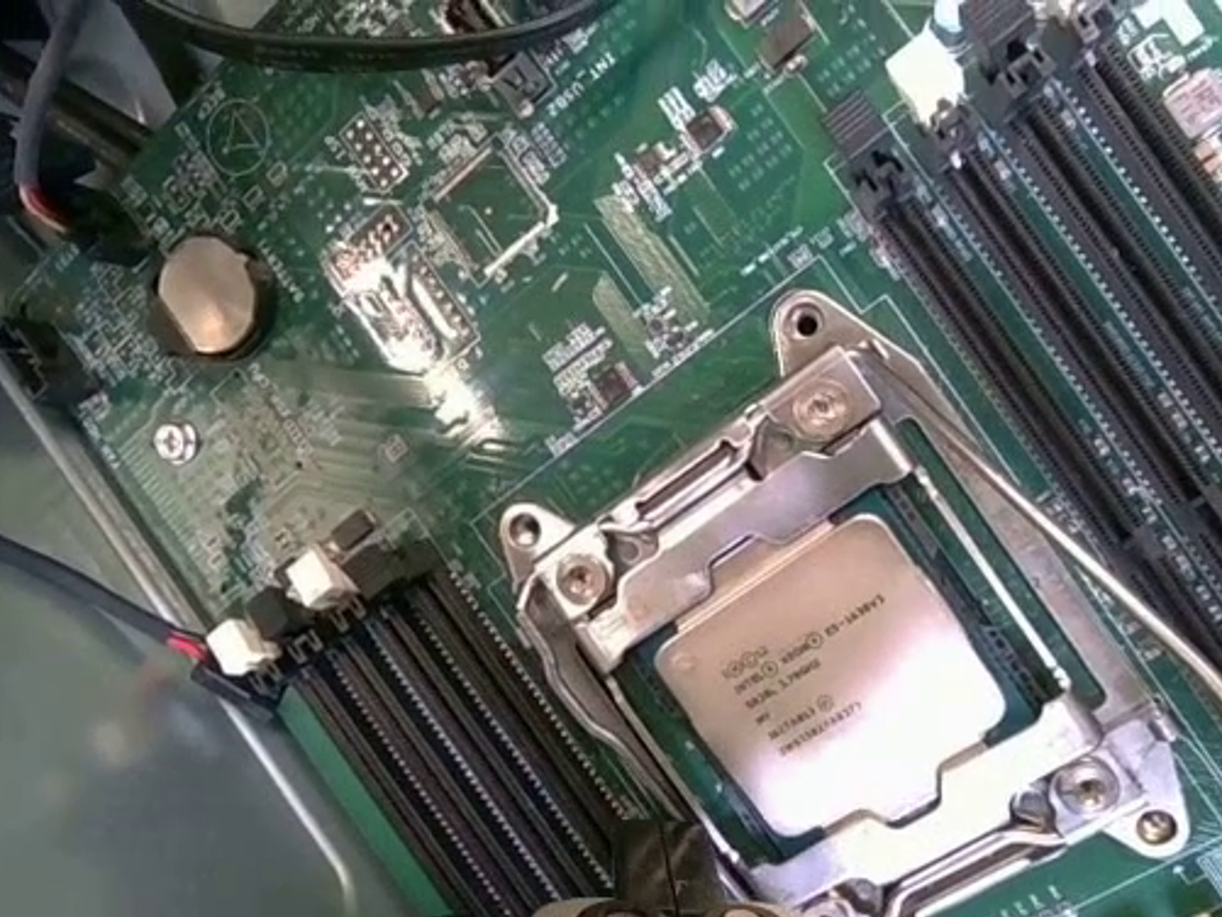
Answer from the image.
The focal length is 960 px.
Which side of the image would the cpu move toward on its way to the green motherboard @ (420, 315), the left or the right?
left
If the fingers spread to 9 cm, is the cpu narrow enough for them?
yes
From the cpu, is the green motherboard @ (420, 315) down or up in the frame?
up
